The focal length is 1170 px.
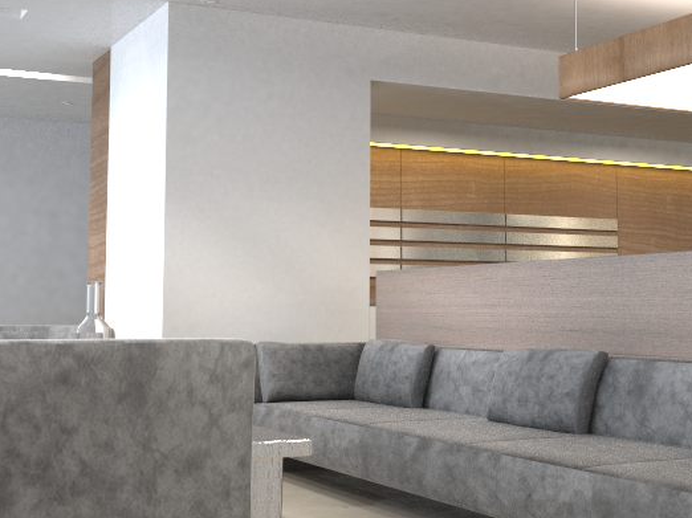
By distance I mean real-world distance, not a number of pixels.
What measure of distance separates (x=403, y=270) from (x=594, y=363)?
1.97m

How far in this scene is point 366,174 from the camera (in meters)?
7.00

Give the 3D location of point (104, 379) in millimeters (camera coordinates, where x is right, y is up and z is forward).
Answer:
(-236, -117, 1164)

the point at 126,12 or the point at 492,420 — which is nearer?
the point at 492,420

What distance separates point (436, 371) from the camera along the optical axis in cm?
541

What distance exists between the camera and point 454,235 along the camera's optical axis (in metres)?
8.70

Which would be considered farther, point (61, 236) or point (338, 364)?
point (61, 236)

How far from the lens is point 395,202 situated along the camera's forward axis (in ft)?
28.0

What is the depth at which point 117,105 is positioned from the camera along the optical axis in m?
7.48

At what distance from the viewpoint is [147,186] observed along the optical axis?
678 centimetres

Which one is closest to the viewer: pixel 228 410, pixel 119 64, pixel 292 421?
pixel 228 410

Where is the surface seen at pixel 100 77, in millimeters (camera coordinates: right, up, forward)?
(-1657, 1228, 7956)

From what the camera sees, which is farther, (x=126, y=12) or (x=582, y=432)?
(x=126, y=12)

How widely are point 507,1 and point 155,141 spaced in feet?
6.95

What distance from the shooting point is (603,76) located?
224 inches

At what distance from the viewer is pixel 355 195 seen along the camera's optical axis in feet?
22.8

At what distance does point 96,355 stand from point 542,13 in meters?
5.87

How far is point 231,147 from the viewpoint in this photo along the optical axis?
6642 mm

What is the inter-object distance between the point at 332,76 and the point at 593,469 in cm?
403

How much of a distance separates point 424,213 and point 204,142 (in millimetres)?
2473

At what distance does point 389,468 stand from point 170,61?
3.03m

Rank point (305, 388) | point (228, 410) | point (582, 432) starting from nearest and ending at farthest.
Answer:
point (228, 410) → point (582, 432) → point (305, 388)

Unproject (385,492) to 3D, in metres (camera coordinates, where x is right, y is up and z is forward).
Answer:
(0.17, -1.02, 5.16)
